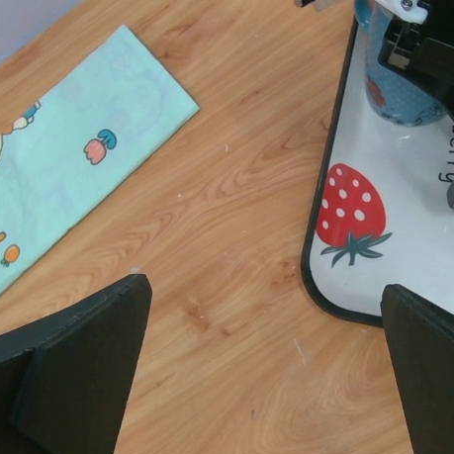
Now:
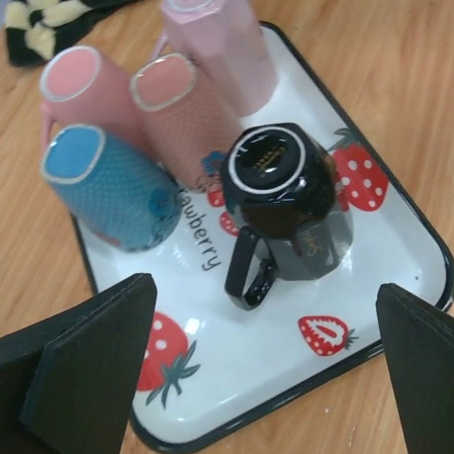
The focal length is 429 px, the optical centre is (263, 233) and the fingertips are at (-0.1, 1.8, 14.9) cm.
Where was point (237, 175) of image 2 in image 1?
out of view
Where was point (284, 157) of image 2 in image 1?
out of view
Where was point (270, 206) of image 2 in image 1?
out of view
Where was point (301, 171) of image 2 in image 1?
out of view
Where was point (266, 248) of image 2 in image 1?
out of view
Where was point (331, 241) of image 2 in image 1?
out of view
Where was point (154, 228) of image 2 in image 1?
[423, 112]
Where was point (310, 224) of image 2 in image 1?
out of view
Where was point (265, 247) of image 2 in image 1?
out of view
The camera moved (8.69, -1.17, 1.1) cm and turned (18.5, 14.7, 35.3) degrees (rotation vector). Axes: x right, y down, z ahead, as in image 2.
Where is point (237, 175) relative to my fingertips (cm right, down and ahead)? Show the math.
In image 1: out of view, so can't triangulate
Depth: about 25.5 cm
Right of the camera = (x - centre x) * depth / focal length = (237 - 263) * 25.5 / 429 = -1.5 cm
Down from the camera = (y - centre y) * depth / focal length = (175 - 233) * 25.5 / 429 = -3.4 cm
From the fingertips = (right, down, depth) - fingertips = (-1.5, -3.4, 25.5) - (-0.1, 1.8, 14.9) = (-1.4, -5.2, 10.6) cm
Between the fingers? no
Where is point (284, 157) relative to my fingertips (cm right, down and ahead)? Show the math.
In image 1: out of view, so can't triangulate
Depth: about 25.4 cm
Right of the camera = (x - centre x) * depth / focal length = (284 - 263) * 25.4 / 429 = 1.2 cm
Down from the camera = (y - centre y) * depth / focal length = (157 - 233) * 25.4 / 429 = -4.5 cm
From the fingertips = (right, down, depth) - fingertips = (1.2, -4.5, 25.4) - (-0.1, 1.8, 14.9) = (1.3, -6.3, 10.5) cm
Between the fingers? no
